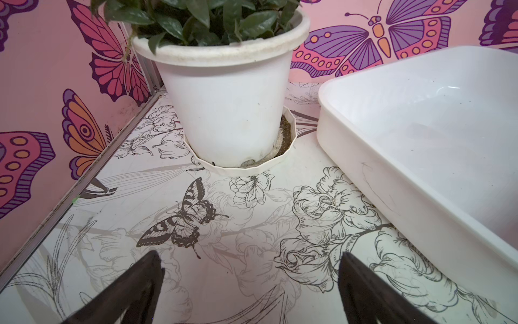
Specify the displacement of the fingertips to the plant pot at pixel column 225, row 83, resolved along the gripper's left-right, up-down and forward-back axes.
Left: 19 millimeters / up: 73 millimeters / forward: 89 millimeters.
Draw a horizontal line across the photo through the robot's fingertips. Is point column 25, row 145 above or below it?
Above.
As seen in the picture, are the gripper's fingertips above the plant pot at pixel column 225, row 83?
No.
